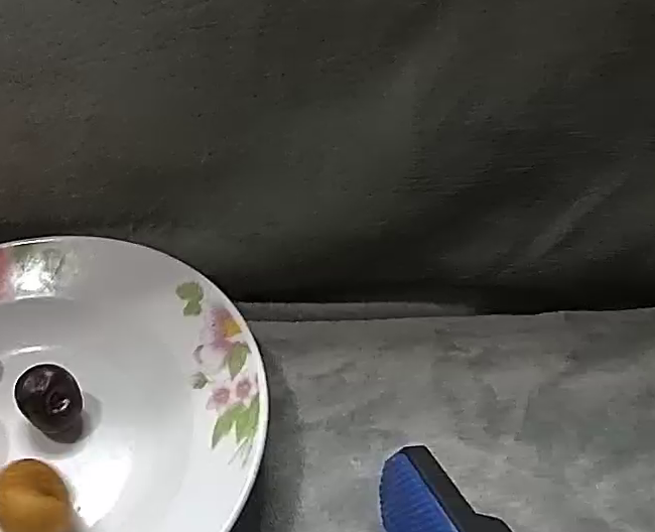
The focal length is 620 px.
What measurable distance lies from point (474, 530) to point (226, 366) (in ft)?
0.410

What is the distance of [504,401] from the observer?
0.226 meters

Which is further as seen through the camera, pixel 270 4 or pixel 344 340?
pixel 344 340

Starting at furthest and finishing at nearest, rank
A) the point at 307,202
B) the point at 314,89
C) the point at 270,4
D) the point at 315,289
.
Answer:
the point at 315,289
the point at 307,202
the point at 314,89
the point at 270,4

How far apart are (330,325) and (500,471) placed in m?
0.093

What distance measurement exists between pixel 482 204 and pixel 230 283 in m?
0.109

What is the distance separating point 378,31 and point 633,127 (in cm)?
10.6

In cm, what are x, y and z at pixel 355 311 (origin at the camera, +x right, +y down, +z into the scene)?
(1.2, 1.9, 26.4)

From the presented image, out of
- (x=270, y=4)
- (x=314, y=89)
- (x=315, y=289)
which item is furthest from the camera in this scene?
(x=315, y=289)

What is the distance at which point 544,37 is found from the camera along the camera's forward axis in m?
0.196

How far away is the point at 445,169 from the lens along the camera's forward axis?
227 mm

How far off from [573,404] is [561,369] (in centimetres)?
1.8

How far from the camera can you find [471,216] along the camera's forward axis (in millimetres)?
240

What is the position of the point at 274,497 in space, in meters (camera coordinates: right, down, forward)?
(-0.015, 0.075, 0.194)

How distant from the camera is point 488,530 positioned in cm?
9.1

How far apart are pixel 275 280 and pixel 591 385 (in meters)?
0.139

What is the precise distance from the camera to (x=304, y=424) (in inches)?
8.52

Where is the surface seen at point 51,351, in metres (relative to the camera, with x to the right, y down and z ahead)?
(-0.108, 0.034, 0.226)

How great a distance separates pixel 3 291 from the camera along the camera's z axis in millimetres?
231

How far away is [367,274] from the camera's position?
0.258 metres

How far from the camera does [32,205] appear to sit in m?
0.232

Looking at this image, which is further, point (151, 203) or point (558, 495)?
point (151, 203)

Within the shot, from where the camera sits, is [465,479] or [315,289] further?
[315,289]
